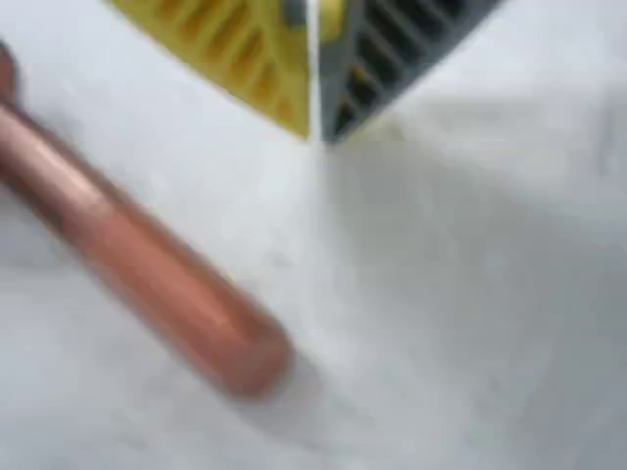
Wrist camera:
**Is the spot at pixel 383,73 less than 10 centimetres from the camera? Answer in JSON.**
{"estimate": true}

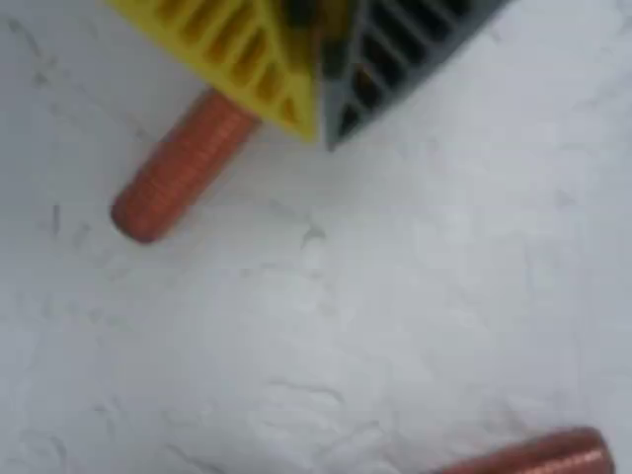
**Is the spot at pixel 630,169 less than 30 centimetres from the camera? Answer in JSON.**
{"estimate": true}

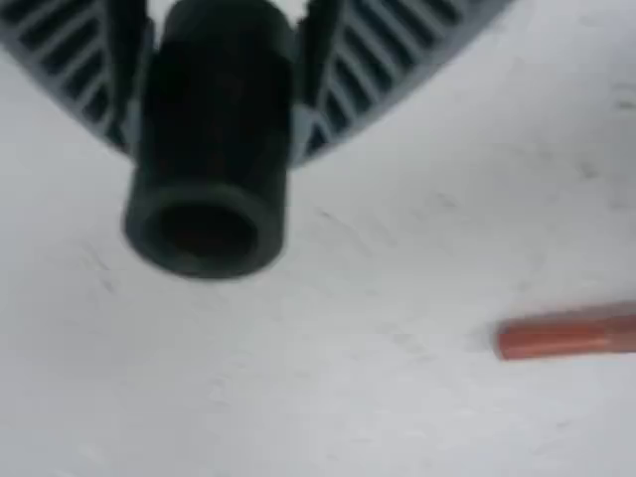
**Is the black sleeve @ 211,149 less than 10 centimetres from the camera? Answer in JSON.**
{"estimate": true}

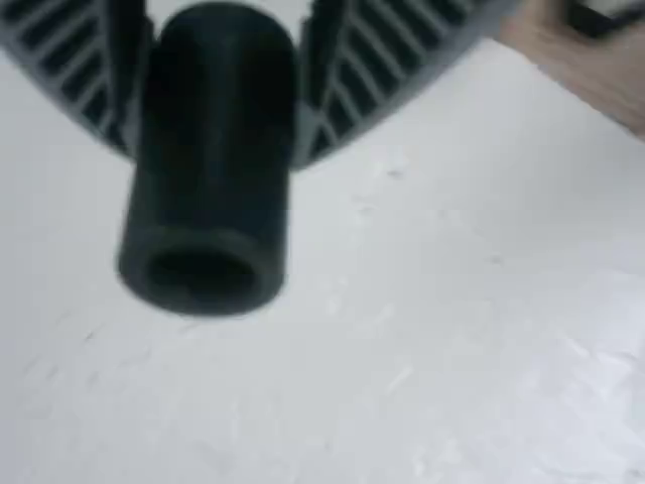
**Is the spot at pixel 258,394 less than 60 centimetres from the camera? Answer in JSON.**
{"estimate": true}

